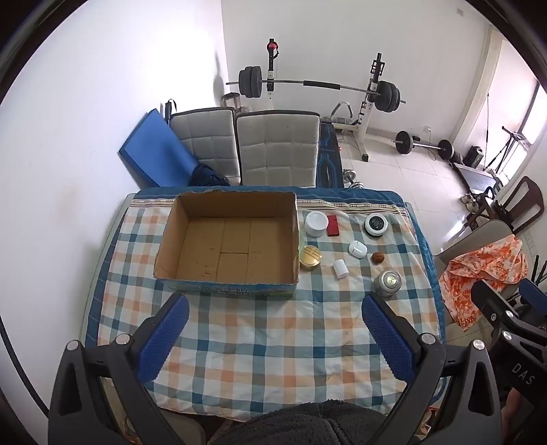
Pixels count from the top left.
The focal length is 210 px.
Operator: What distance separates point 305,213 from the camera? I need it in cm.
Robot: 65.9 centimetres
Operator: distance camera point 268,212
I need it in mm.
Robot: 625 millimetres
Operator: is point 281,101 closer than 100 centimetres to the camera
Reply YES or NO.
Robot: NO
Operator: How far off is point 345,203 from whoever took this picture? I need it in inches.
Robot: 26.9 inches
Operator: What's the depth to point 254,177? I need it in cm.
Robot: 100.8 centimetres
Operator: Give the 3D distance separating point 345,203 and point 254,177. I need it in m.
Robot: 0.499 metres
